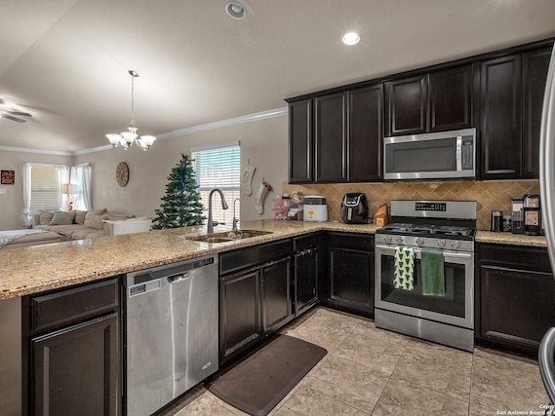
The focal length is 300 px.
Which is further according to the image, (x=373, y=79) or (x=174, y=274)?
(x=373, y=79)

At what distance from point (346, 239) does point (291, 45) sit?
189cm

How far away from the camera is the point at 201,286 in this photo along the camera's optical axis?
1861 mm

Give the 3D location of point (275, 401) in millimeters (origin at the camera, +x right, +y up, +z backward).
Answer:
(-13, -1171, -1818)

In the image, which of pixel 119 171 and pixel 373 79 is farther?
pixel 119 171

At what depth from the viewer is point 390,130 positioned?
3021mm

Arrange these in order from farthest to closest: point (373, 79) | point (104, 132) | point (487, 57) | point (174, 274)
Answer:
1. point (104, 132)
2. point (373, 79)
3. point (487, 57)
4. point (174, 274)

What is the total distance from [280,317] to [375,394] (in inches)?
37.1

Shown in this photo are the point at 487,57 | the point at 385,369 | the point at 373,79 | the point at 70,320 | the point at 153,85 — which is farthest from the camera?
the point at 153,85

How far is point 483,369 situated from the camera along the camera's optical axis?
85.8 inches

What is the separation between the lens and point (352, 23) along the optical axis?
238 cm

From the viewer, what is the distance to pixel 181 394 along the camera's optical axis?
1770mm

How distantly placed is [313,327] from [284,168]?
6.95 ft

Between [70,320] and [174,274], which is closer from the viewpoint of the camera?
[70,320]

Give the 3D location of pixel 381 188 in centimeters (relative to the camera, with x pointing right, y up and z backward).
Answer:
(117, 22, -342)

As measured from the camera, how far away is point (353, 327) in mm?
2833

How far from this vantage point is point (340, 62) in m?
2.91

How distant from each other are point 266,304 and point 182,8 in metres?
2.46

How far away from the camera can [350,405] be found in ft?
5.92

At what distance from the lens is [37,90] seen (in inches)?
164

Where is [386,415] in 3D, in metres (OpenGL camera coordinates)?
(0.62, -1.18, -1.73)

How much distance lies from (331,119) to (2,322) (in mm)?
3150

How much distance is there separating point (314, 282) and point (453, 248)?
1275 mm
